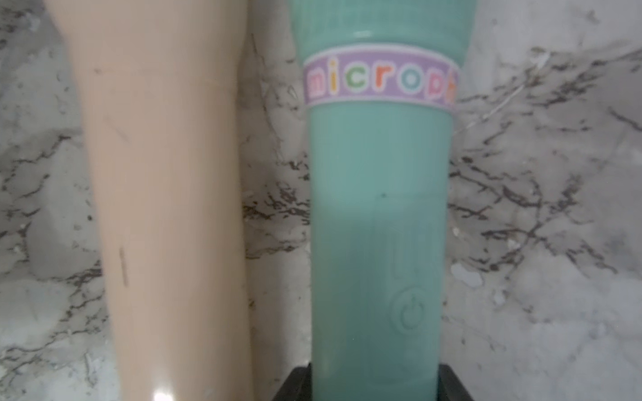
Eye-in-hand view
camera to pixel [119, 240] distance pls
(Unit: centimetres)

7.6

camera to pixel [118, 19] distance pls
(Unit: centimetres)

7.1

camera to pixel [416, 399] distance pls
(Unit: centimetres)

6.9

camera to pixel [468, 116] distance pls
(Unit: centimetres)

8.7

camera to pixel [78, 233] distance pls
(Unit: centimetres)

12.9

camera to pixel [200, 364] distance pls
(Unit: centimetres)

8.1

